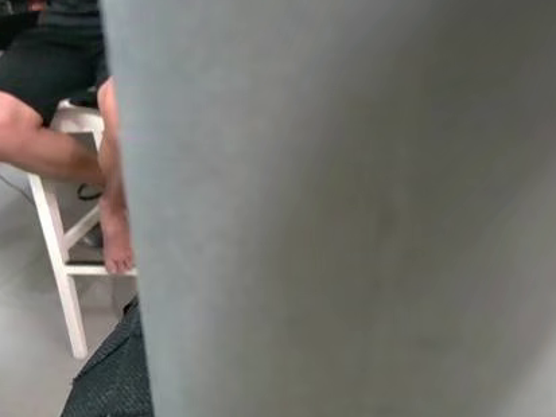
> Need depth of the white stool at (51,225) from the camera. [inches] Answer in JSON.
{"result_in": 41}
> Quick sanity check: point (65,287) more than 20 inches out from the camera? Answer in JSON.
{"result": true}
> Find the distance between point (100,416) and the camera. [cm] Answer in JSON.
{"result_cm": 6}
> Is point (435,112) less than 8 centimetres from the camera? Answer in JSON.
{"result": true}
